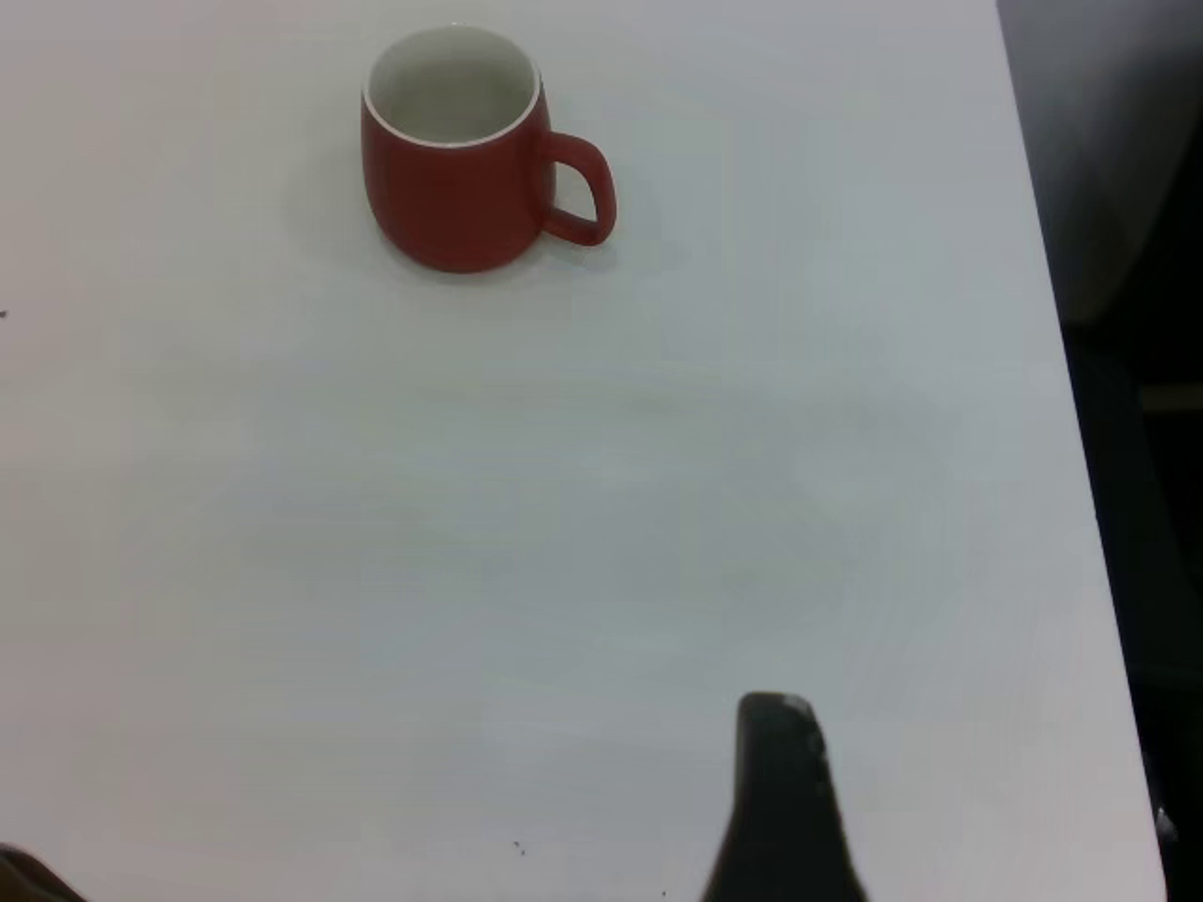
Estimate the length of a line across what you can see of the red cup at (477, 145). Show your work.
Physical size ~ 9.3 cm
Edges: (363, 173), (552, 128)
Size in pixels = sqrt((552 - 363)**2 + (173 - 128)**2) = 194 px
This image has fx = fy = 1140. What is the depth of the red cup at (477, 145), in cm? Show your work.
Depth = focal length * physical size / size in pixels = 1140 * 9.3 / 194 = 54.6 cm
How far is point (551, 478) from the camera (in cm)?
53.2
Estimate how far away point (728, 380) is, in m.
0.562
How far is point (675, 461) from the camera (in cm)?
53.9
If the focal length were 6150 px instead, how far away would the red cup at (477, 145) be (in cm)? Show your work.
Depth = focal length * physical size / size in pixels = 6150 * 9.3 / 194 = 294.8 cm
